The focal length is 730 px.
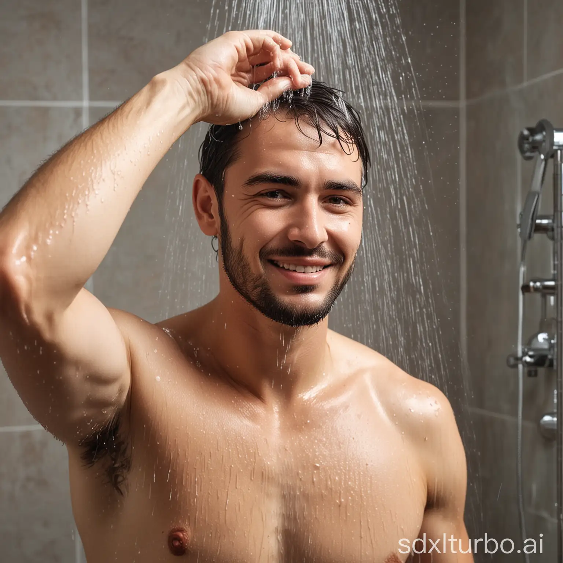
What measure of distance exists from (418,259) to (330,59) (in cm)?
55

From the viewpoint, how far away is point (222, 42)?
867 mm

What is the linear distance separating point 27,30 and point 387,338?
1.14 metres

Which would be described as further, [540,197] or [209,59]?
[540,197]

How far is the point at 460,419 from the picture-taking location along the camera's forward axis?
1822 millimetres

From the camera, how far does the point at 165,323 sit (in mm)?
1054

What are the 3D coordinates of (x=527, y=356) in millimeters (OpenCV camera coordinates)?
(511, 157, 1509)

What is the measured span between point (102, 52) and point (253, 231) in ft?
3.08

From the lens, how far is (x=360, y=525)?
974mm

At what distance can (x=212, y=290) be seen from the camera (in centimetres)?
177

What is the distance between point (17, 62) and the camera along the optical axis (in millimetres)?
1663

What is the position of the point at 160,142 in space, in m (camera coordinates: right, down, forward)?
(-0.13, -0.15, 0.76)

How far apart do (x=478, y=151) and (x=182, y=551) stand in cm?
124

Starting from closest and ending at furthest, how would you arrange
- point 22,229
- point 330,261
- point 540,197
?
point 22,229 → point 330,261 → point 540,197

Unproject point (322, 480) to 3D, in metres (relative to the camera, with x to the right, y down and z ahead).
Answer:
(0.06, 0.27, 0.99)

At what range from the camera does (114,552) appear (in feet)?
3.06

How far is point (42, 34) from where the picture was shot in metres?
1.66

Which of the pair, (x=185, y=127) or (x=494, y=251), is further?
(x=494, y=251)

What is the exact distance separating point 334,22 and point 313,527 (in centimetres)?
125

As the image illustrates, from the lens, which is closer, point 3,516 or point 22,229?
point 22,229

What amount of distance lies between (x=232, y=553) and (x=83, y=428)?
257 mm

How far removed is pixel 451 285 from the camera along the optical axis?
185cm

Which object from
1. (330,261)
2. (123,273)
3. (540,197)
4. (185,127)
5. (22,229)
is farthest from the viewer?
(123,273)
